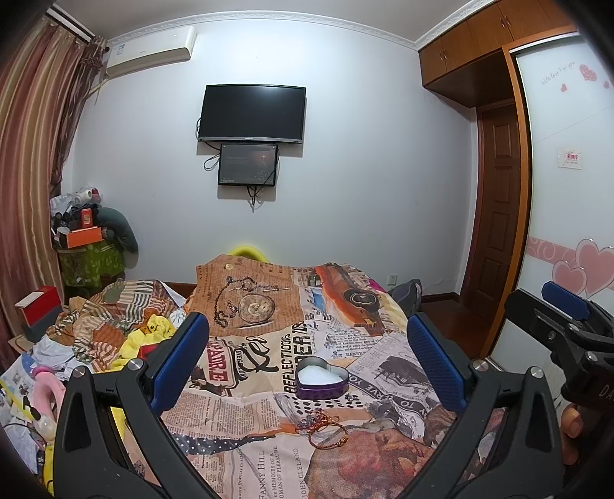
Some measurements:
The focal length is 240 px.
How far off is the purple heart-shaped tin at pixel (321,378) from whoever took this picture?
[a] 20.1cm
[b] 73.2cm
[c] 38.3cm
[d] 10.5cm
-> c
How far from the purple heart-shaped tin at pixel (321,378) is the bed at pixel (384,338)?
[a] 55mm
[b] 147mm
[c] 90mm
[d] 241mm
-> d
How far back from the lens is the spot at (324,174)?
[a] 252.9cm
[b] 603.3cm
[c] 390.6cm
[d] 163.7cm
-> d
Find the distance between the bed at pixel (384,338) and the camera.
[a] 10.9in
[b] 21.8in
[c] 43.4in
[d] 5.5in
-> b
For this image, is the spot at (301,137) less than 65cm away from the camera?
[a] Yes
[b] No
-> b
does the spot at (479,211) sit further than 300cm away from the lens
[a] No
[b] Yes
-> a
